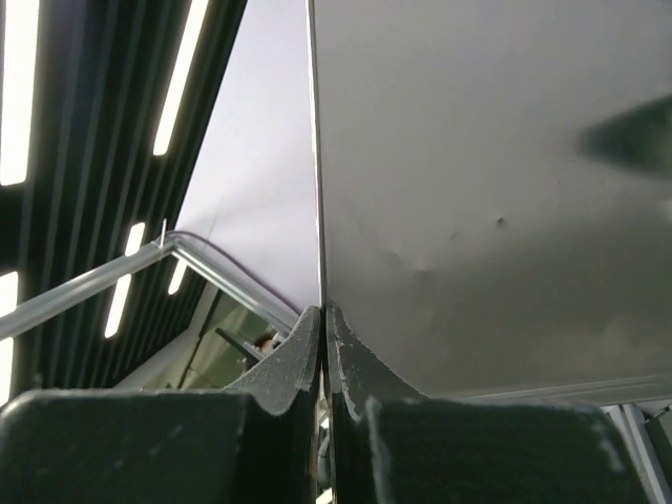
Q1. Camera-to-spot at [626, 397] range (cm)? No need to be exact.
A1. 17 cm

Q2. The spot at [219, 470] closer than the spot at [439, 53]? (Y/N)
A2. Y

Q3. Give me the range from the camera to the spot at [8, 249]. [cm] No need to be exact.
A3. 222 cm

